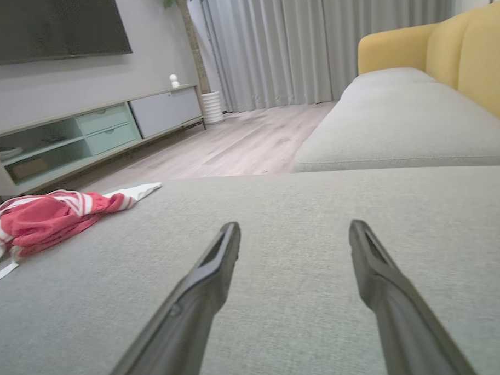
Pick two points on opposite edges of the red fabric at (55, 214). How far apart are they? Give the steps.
Real size ≈ 7.2 cm
Edge pixels: (47, 195), (66, 238)
Apparent size = √((66 - 47)² + (238 - 195)²) = 47 px
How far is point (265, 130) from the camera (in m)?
2.610
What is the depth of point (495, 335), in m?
0.177
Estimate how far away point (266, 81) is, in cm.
371.1
